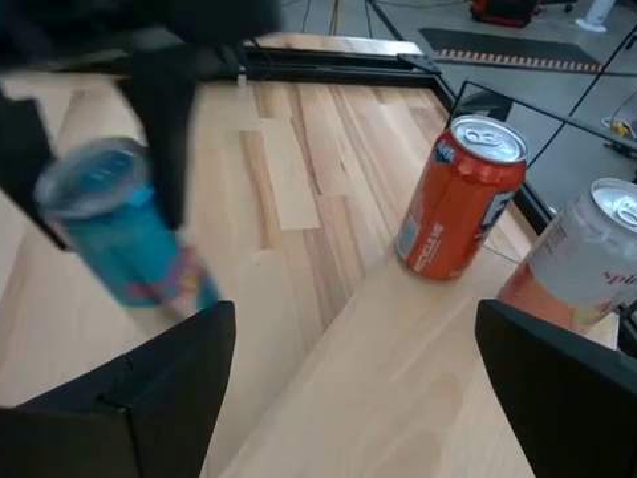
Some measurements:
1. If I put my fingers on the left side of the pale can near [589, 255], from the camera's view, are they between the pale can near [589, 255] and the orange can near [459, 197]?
Yes.
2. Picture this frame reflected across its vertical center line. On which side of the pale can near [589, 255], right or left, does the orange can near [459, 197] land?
Right.
